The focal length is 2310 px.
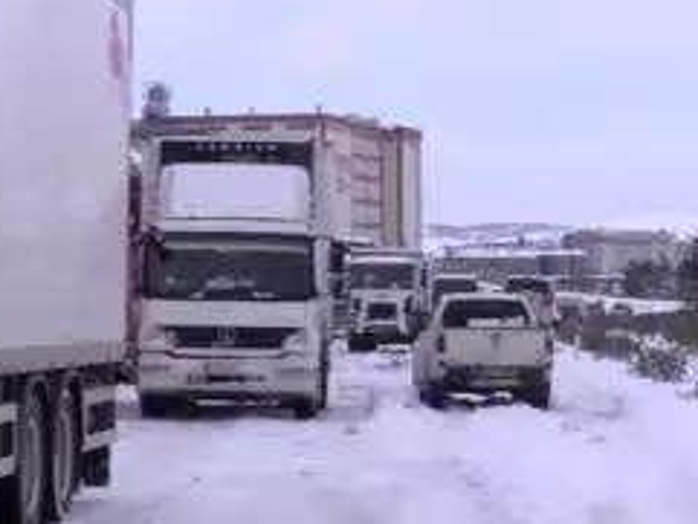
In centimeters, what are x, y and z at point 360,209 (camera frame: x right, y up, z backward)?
(28, 129, -5753)

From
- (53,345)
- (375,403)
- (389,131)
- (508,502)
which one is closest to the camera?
(53,345)

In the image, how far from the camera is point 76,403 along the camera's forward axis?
1729 cm

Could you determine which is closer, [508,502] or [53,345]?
[53,345]

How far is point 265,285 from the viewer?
101ft

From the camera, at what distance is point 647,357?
142 ft

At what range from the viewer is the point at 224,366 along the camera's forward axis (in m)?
30.3

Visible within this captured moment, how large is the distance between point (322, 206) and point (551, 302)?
90.6ft

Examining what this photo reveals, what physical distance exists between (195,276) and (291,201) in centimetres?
171

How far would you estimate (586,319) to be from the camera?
72.6 metres

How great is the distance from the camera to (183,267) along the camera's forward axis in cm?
3059

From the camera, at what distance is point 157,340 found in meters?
30.2

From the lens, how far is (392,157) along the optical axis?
2353 inches

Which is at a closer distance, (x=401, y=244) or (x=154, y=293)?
(x=154, y=293)

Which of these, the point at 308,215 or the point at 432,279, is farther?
the point at 432,279

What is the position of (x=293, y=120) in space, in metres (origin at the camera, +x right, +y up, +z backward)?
(-1.24, 3.22, -52.43)

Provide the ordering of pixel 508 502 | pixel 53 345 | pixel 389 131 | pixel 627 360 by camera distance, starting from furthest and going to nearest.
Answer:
pixel 389 131
pixel 627 360
pixel 508 502
pixel 53 345

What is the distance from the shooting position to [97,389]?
1811 centimetres

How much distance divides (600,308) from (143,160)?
51888mm

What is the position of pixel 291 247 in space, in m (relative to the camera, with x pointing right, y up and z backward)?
(-0.77, 0.19, -30.91)

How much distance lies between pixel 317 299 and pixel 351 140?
2465 centimetres

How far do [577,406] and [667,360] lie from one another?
677 cm

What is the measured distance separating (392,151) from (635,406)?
27.9 metres
